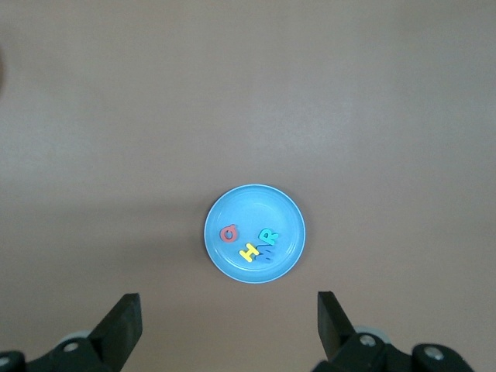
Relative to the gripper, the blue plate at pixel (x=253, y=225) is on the right.
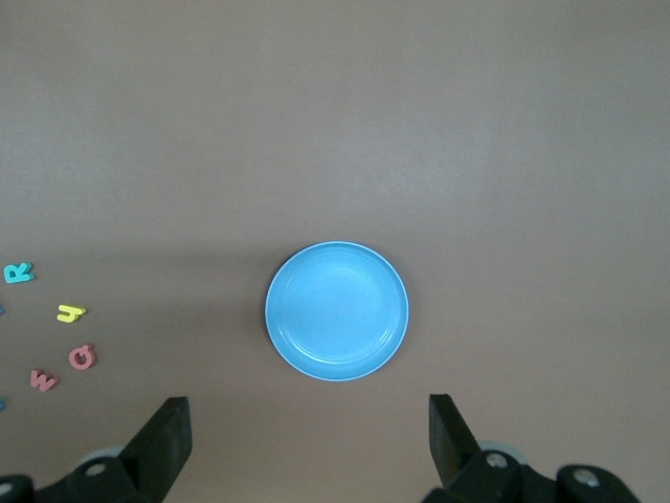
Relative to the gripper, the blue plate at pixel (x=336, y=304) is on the right.
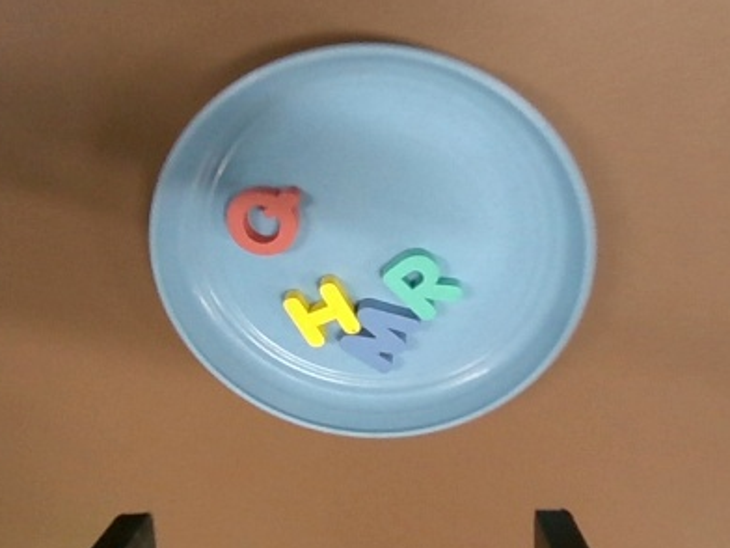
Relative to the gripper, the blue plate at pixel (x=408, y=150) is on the right.
